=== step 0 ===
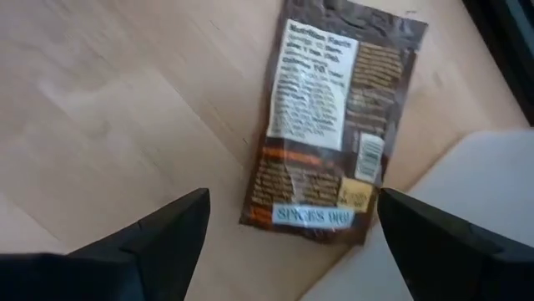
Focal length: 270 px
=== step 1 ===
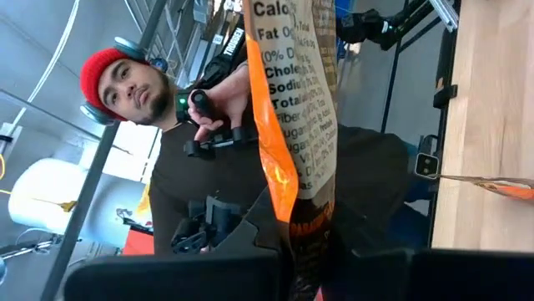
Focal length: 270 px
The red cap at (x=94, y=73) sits 63 cm from the camera.
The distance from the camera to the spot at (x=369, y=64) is 294 cm.
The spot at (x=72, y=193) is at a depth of 260 cm.
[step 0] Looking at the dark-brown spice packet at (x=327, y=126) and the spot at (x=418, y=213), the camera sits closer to the spot at (x=418, y=213).
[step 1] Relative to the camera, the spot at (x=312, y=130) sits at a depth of 6 cm.
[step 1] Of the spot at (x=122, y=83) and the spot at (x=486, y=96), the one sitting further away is the spot at (x=122, y=83).
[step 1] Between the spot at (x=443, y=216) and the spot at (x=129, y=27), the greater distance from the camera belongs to the spot at (x=129, y=27).
